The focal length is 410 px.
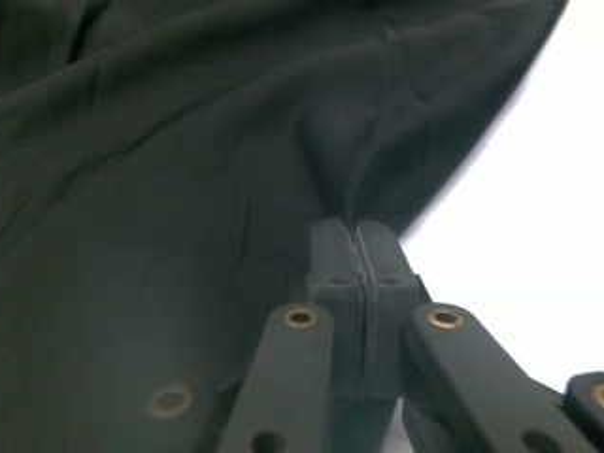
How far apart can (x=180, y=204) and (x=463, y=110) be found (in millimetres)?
102

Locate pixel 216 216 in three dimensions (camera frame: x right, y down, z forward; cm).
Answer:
(-2.8, -0.3, 13.6)

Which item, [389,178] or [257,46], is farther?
[257,46]

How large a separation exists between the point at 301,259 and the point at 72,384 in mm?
72

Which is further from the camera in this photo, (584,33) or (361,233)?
(584,33)

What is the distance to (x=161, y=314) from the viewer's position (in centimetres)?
12.3

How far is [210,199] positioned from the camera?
13.9 centimetres

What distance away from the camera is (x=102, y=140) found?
0.522 feet

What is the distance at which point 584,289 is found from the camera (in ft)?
0.413

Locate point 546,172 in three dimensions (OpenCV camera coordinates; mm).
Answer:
(86, -19, 141)

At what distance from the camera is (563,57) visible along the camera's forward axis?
15.4cm

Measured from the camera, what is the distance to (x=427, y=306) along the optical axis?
72 millimetres

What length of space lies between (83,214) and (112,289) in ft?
0.108

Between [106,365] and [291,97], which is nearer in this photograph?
[106,365]

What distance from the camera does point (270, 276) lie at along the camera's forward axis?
0.412 ft

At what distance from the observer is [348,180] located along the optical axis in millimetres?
133

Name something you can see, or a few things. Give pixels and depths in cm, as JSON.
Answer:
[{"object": "black shorts", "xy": [146, 189], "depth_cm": 14.4}]

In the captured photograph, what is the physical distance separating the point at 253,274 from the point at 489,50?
0.120m
